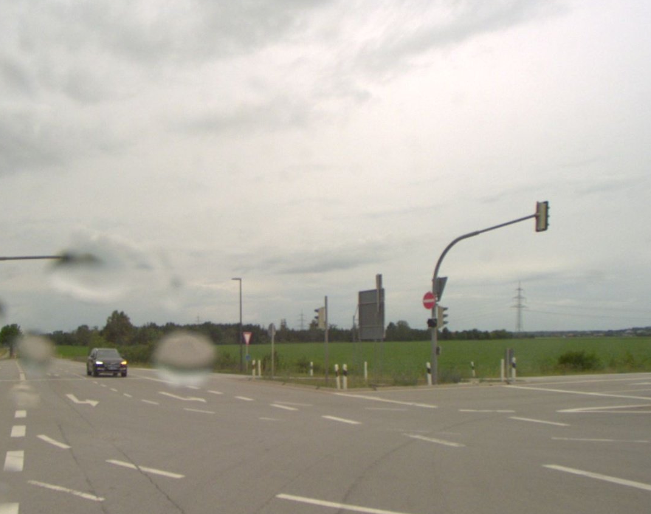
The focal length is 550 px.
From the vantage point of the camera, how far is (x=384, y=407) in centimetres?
1566

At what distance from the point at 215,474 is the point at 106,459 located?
6.54 feet

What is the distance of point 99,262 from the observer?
88.5 ft

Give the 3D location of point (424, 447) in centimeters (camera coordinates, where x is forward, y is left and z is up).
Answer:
(936, -165, -324)

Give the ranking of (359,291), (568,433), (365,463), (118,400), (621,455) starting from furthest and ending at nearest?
(359,291)
(118,400)
(568,433)
(621,455)
(365,463)

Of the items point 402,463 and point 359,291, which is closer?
point 402,463

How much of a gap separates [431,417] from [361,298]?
1417 cm

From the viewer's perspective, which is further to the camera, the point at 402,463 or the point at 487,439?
the point at 487,439

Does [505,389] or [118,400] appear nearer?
[118,400]

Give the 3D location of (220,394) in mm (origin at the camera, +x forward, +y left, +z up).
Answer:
(19308, 3862, -4960)

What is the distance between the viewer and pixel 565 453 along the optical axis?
922 centimetres

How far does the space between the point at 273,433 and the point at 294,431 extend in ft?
1.90

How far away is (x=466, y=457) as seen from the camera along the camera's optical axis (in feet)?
28.2

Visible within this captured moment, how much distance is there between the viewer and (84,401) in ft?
52.6

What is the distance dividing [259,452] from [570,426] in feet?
25.1

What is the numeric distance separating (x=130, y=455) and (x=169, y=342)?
55.3 m

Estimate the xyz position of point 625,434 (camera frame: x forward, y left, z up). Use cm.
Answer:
(1157, -584, -357)

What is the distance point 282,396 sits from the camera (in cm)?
1885

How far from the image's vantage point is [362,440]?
9.75m

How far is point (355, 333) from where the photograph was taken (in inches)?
1077

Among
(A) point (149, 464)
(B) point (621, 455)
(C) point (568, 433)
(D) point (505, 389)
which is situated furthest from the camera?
(D) point (505, 389)

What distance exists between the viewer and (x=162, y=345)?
6300 cm

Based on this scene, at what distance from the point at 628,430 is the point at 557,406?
4935 millimetres
